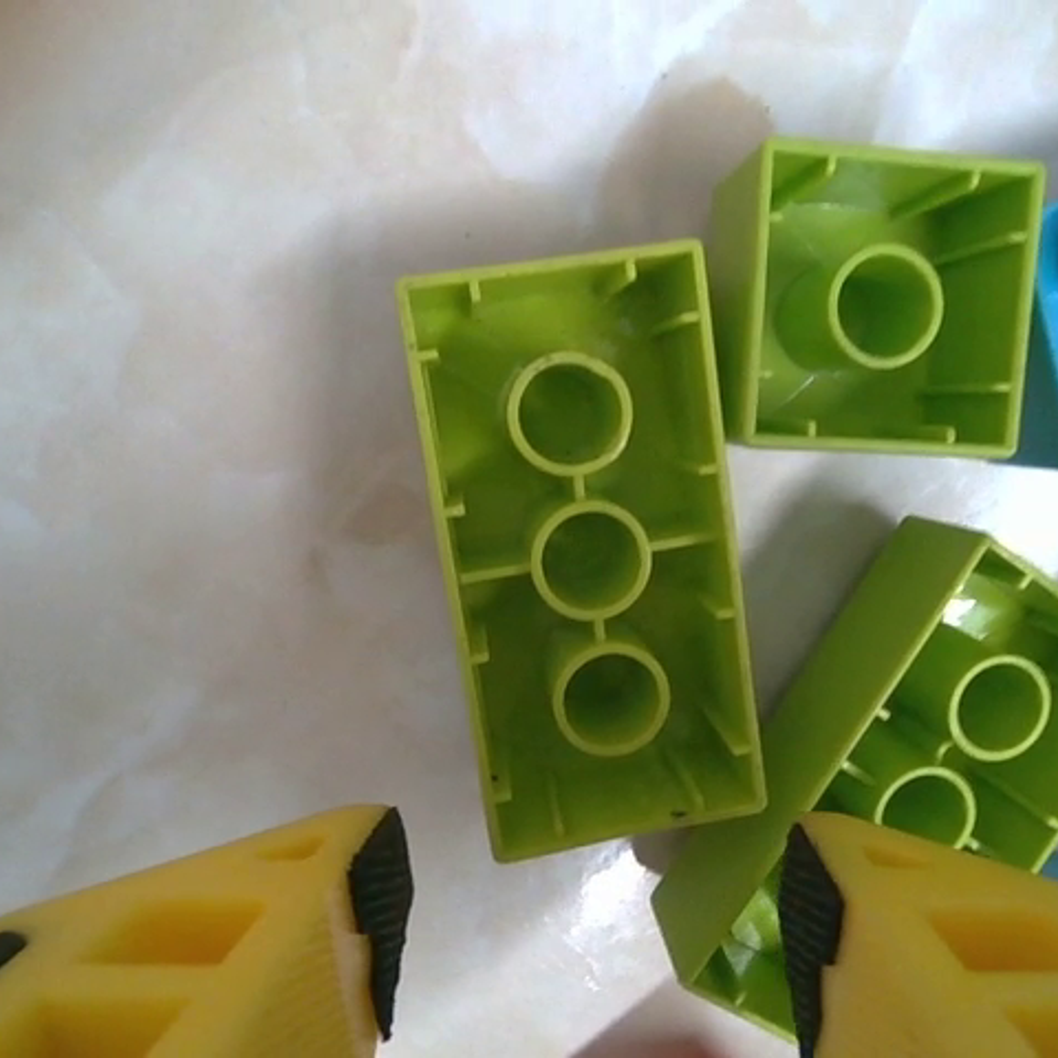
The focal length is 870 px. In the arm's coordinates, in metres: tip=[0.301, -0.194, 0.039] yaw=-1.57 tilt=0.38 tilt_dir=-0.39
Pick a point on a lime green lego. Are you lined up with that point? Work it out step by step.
Lime green lego: pixel (869, 265)
Spot straight below the gripper: (585, 825)
Gap right in the image ≈ 0.032 m
Gap up in the image ≈ 0.064 m
Image right, in the arm's axes = (cos(yaw), sin(yaw)) = (cos(-1.57), sin(-1.57)) = (0.001, -1.000)
Image up, in the arm's axes = (-sin(yaw), cos(yaw)) = (1.000, 0.001)
Move = gap right × image right + gap up × image up = 0.032 × (0.001, -1.000) + 0.064 × (1.000, 0.001) = (0.064, -0.032) m
New position = tip + move = (0.301, -0.194) + (0.064, -0.032) = (0.365, -0.226) m
Length of the move = √(0.064² + (-0.032)²) = 0.072 m
Lined up (within 0.02 m)? 0.072 ≥ 0.02, so no
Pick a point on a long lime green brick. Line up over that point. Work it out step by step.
Long lime green brick: pixel (560, 373)
Spot straight below the gripper: (585, 825)
Gap right in the image ≈ -0.002 m
Gap up in the image ≈ 0.052 m
Image right, in the arm's axes = (cos(yaw), sin(yaw)) = (cos(-1.57), sin(-1.57)) = (0.001, -1.000)
Image up, in the arm's axes = (-sin(yaw), cos(yaw)) = (1.000, 0.001)
Move = gap right × image right + gap up × image up = -0.002 × (0.001, -1.000) + 0.052 × (1.000, 0.001) = (0.052, 0.002) m
New position = tip + move = (0.301, -0.194) + (0.052, 0.002) = (0.353, -0.192) m
Length of the move = √(0.052² + 0.002²) = 0.052 m
Lined up to begin with (within 0.02 m)? 0.052 ≥ 0.02, so no
